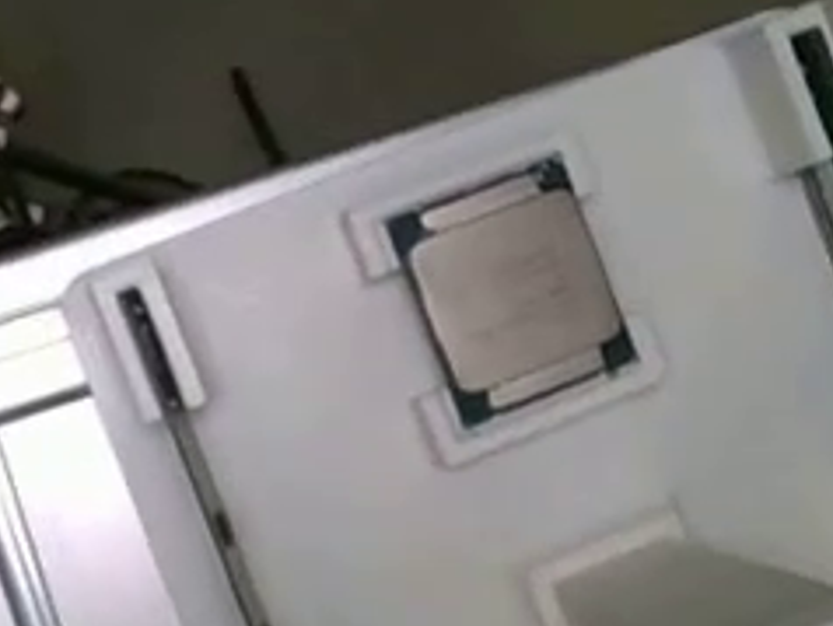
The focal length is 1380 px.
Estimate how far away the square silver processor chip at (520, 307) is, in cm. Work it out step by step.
Real span ≈ 4.9 cm
Edges: (477, 193), (552, 389)
Span in the image = √((552 - 477)² + (389 - 193)²) = 210 px
Depth = focal length × real span / span in the image = 1380 × 4.9 / 210 = 32.2 cm
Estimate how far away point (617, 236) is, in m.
0.33
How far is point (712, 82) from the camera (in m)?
0.33
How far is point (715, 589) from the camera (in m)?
0.26
